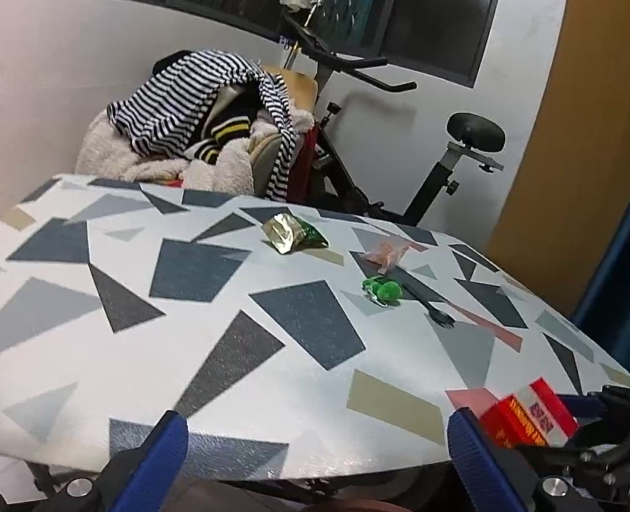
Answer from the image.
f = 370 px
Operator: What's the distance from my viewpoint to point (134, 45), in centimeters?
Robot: That's 95.9 cm.
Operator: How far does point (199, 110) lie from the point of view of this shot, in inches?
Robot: Maybe 35.0 in.
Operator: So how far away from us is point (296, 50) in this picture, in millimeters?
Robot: I'd say 1579 mm.
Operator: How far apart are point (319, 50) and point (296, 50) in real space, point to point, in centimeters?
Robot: roughly 59.3 cm
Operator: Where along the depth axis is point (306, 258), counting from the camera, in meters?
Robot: Point (306, 258) sits about 0.499 m away.
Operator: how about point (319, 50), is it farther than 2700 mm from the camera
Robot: nope
